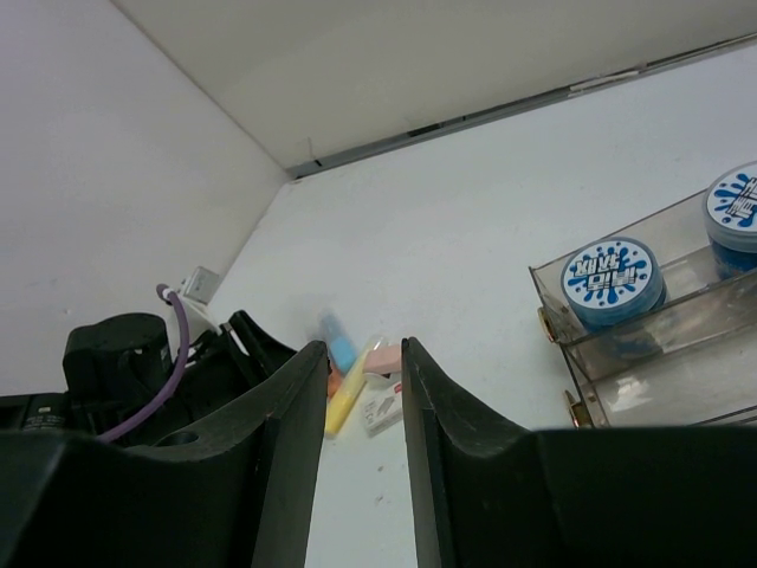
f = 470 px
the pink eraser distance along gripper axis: 157 millimeters
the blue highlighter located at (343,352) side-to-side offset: 36 millimeters left
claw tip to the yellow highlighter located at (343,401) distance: 356 millimeters
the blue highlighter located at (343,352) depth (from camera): 535 millimeters
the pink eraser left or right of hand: right
